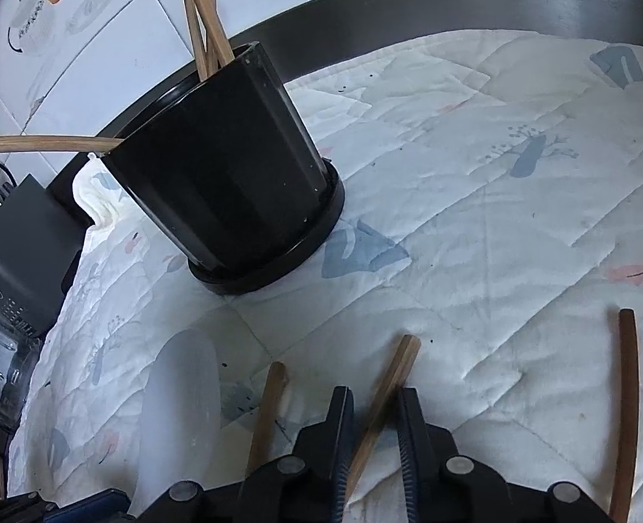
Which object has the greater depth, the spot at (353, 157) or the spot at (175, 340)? The spot at (353, 157)
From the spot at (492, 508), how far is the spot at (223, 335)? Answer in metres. About 0.160 m
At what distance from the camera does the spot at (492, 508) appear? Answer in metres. About 0.052 m
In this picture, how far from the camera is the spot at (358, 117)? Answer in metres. About 0.283 m
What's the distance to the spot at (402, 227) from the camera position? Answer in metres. About 0.178 m
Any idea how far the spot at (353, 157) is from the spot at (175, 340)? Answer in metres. About 0.171 m
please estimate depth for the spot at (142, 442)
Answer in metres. About 0.160 m
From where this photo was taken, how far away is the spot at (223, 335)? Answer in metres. About 0.185 m
